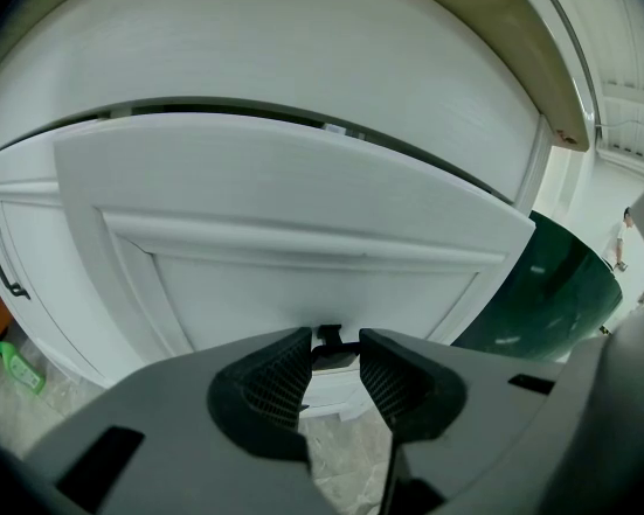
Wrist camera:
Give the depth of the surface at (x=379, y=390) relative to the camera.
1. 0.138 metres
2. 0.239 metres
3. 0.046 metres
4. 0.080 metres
4.
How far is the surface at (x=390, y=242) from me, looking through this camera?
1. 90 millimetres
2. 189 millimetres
1.
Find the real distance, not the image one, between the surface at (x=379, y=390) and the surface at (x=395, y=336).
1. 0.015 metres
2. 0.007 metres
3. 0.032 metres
3.
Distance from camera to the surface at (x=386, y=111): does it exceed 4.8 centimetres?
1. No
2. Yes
2.
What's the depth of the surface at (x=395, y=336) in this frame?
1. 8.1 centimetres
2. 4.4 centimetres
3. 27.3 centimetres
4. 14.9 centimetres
1.
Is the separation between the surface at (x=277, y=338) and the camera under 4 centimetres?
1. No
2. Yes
1.
